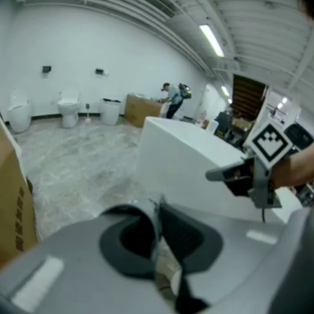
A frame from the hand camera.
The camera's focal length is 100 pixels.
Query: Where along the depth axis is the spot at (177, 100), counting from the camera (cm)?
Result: about 245.9 cm
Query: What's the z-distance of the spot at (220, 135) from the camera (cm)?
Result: about 301.2 cm
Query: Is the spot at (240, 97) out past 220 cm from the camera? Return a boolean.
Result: true
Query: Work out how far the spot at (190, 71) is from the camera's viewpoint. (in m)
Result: about 3.021 m
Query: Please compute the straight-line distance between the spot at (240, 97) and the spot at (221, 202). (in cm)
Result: about 506.5 cm
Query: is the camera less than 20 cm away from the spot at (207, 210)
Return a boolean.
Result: false
